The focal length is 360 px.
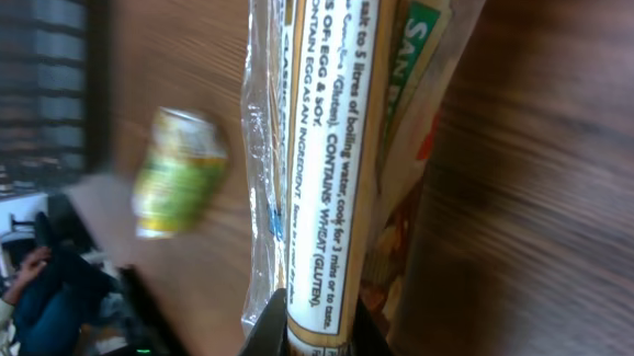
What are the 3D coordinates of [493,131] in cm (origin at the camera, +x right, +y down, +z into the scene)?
(7.3, -1.9, 14.7)

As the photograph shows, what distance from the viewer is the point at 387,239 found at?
0.335 feet

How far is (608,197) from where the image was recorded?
0.12 meters

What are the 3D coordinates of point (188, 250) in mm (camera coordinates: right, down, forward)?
(-129, 73, 355)

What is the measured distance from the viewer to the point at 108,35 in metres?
0.44

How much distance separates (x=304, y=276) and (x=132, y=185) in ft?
1.50

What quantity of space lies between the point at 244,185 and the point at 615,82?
22.5 cm

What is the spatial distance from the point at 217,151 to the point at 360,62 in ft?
0.80

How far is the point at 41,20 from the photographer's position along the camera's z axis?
1.260 feet

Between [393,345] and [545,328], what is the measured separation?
0.08 m

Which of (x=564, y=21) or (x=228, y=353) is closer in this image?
(x=564, y=21)

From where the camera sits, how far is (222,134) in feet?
0.95

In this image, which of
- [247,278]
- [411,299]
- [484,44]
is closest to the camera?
[484,44]

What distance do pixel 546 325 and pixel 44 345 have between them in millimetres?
1998

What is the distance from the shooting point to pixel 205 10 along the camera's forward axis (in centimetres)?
29.1

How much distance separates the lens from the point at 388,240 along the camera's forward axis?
0.10 metres

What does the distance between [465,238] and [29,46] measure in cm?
47.5

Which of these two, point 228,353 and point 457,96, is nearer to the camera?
point 457,96

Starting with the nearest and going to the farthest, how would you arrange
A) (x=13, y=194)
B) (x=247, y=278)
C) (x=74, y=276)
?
(x=247, y=278), (x=13, y=194), (x=74, y=276)

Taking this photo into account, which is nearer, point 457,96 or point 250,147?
point 457,96

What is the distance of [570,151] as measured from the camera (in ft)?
0.42

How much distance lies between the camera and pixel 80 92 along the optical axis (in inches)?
17.27

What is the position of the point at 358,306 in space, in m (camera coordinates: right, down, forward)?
(0.009, 0.028, 0.079)
